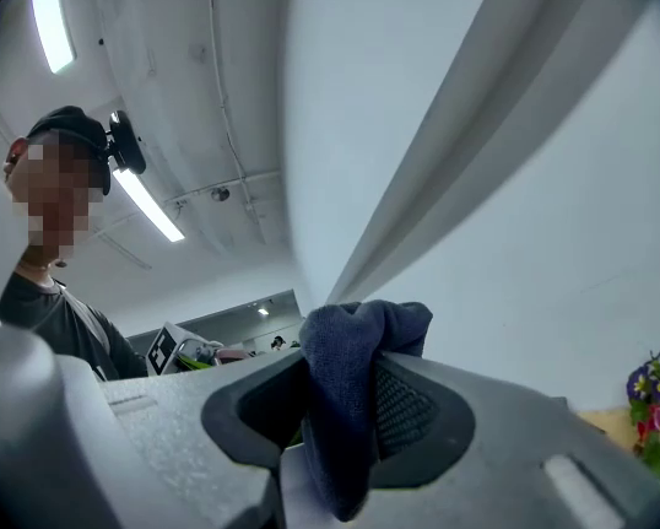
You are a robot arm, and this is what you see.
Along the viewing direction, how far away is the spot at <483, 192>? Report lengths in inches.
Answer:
13.0 inches
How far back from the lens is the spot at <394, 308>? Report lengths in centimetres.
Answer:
10.8 centimetres
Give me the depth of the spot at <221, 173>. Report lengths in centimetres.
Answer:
180.5 centimetres
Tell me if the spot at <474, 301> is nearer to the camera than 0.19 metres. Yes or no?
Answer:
No
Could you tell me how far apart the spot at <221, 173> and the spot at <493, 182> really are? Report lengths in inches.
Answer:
91.9 inches
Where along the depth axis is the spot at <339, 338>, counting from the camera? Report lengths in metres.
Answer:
0.092 metres
